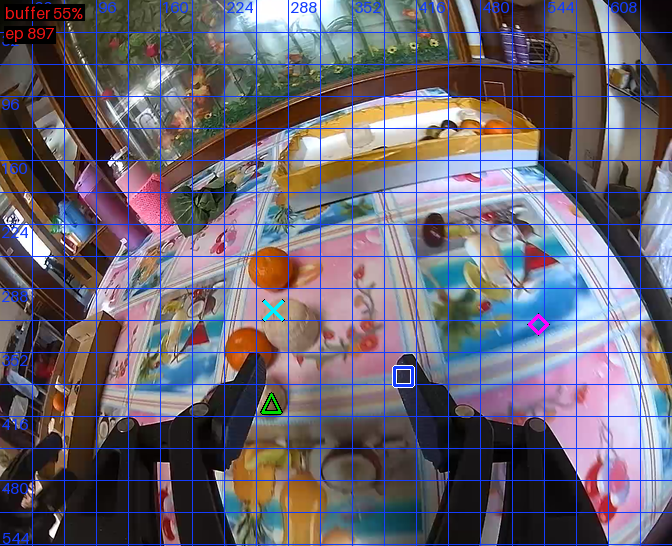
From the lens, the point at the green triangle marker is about 5.8 in away.
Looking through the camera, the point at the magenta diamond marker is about 5.0 in away.
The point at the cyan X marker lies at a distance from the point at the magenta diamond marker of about 6.7 in.
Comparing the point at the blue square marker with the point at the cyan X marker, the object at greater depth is the point at the cyan X marker.
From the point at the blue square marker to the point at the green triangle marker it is 3.6 in.
